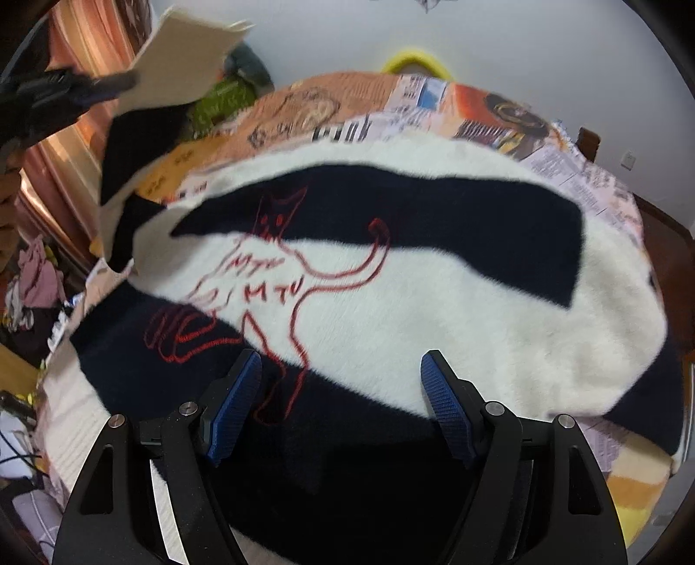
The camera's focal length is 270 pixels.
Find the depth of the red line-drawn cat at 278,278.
About 19.2 cm.
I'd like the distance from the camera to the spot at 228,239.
About 23.5 cm.
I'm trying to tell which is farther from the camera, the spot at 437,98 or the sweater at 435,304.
The spot at 437,98.
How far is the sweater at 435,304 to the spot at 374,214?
About 8.6 cm.
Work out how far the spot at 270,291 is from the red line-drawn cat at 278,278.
About 1.3 cm.
